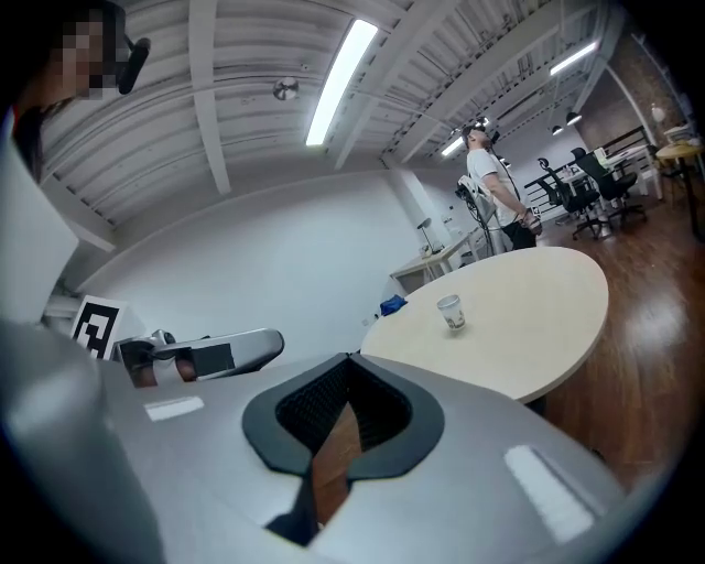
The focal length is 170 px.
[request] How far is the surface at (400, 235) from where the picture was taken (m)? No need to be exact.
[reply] approximately 2.7 m
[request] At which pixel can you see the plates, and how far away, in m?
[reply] not in view
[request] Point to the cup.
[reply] (448, 312)
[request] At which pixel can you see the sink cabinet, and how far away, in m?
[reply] not visible
